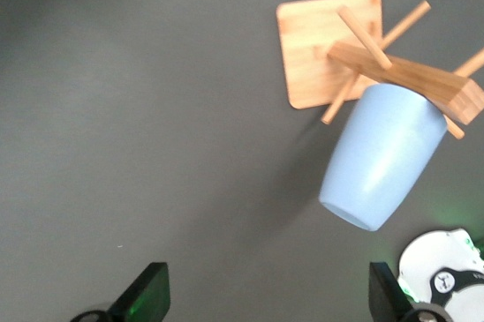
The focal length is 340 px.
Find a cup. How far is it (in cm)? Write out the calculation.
Pixel: (395, 130)
Endpoints: (342, 133), (417, 177)
Size in pixels = sqrt((417 - 342)^2 + (177 - 133)^2) = 87 px
Real size ≈ 7.0 cm
Distance from the camera = focal length * real size / size in pixels = 340 * 7.0 / 87 = 27.4 cm
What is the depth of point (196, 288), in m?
0.678
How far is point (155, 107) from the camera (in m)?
0.539
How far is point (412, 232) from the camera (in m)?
0.704
